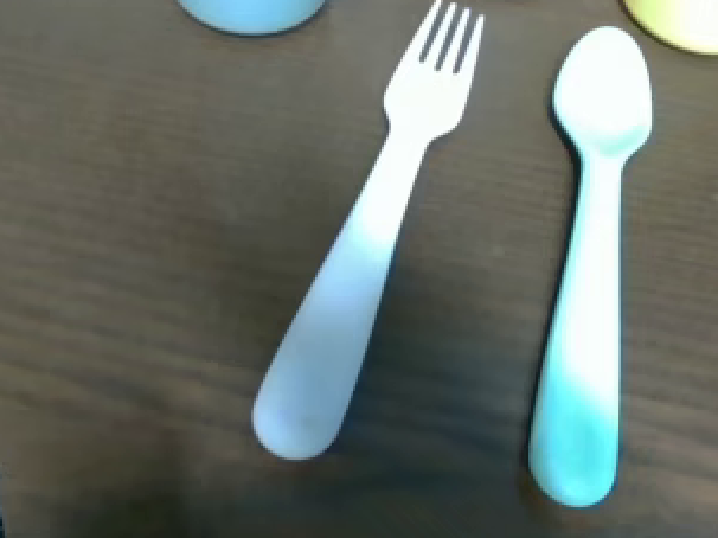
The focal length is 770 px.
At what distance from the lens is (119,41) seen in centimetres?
25.1

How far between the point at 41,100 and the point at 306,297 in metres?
0.107

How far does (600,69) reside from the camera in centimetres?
25.6

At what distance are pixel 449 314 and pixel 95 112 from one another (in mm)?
125

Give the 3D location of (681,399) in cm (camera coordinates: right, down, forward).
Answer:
(8.8, 3.5, 21.1)

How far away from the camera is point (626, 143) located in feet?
0.801

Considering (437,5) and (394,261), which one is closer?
(394,261)

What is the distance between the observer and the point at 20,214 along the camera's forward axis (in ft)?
0.710

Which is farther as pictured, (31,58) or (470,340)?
(31,58)

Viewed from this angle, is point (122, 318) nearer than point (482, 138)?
Yes

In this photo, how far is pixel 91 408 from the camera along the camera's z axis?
19.3 cm

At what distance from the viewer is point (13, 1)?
0.837ft

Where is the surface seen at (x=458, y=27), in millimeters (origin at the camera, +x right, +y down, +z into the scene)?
(35, -86, 270)

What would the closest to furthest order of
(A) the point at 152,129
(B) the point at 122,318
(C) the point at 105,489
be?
1. (C) the point at 105,489
2. (B) the point at 122,318
3. (A) the point at 152,129

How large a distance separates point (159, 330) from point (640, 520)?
5.18 inches

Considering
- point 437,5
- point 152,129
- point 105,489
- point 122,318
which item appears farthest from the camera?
point 437,5

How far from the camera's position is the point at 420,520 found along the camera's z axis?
7.41 inches

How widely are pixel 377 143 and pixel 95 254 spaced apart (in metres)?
0.092

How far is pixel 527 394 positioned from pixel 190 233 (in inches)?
4.07

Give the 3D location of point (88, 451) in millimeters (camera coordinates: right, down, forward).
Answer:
(-65, 44, 188)

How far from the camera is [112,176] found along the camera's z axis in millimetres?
226

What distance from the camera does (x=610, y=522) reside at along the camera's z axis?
0.193 metres
